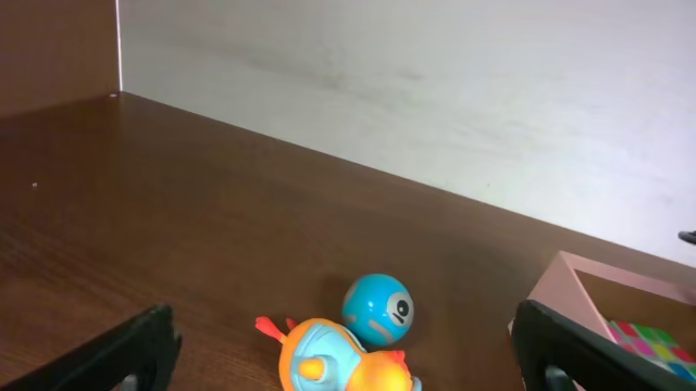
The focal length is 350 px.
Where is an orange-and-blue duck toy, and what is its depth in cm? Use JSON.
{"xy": [327, 364], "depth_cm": 22.0}
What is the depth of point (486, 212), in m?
0.581
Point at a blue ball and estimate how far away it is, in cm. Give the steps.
Location: (377, 302)
Opposite edges: (352, 285), (404, 332)
Size in the image = √((404 − 352)² + (332 − 285)²) = 70 px
Physical size ≈ 5.4 cm
Distance from the camera = focal length × physical size ÷ size in the image = 350 × 5.4 ÷ 70 = 27.0 cm
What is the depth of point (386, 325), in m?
0.267
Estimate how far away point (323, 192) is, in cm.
51.0
